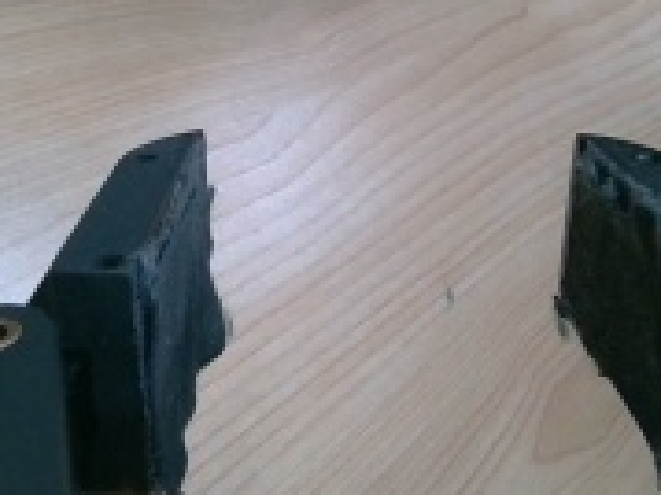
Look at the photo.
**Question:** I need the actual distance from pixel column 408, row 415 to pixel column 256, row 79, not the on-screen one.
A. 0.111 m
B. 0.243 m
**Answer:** A.

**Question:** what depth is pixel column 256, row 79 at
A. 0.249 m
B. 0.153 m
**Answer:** A.

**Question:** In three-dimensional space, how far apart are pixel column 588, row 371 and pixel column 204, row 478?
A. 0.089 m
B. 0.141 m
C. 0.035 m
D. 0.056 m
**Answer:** B.

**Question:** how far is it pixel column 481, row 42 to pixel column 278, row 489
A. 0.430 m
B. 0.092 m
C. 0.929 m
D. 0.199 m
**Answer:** D.

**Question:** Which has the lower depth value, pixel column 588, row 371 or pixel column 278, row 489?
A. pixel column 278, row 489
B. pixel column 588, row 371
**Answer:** A.

